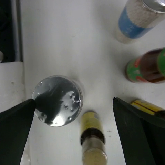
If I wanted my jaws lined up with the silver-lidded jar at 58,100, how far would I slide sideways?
Left by 1.6 centimeters
